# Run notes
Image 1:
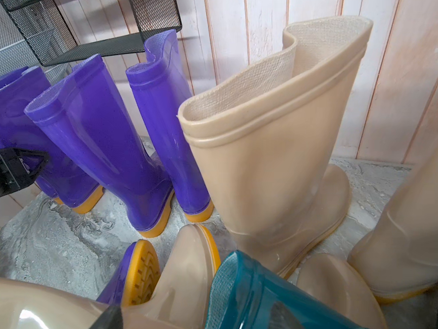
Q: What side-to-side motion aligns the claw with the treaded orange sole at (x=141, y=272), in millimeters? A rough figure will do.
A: 79 left
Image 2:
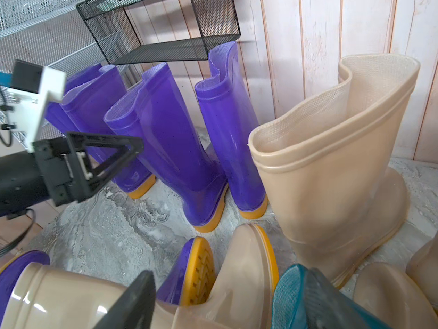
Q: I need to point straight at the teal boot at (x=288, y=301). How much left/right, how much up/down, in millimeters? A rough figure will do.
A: 40 right and 78 down
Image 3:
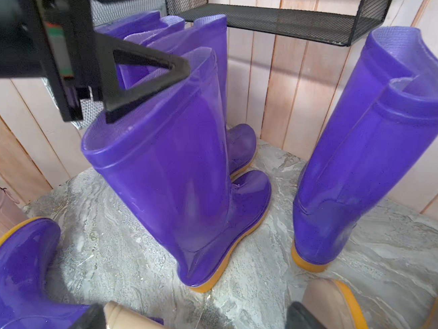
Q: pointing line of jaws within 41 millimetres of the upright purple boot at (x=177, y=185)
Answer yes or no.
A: yes
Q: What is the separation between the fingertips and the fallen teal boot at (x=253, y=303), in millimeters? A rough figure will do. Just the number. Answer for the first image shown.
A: 53
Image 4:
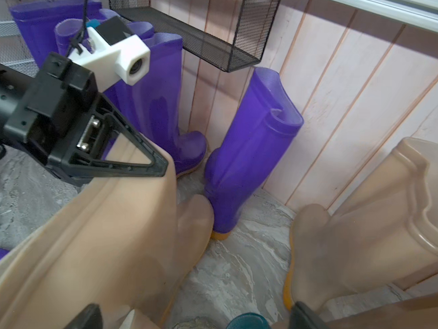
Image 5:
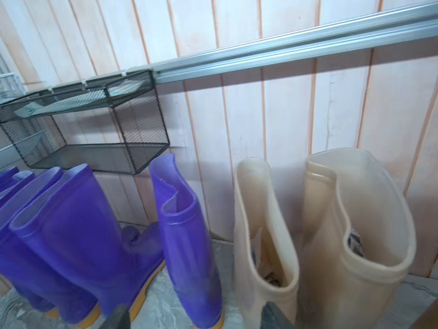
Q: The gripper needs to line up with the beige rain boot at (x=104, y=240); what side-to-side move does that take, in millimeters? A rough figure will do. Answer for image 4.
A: 70 left
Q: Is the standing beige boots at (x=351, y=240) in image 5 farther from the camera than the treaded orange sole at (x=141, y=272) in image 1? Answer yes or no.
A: no
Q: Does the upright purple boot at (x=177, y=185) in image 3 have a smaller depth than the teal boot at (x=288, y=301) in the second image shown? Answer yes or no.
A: no
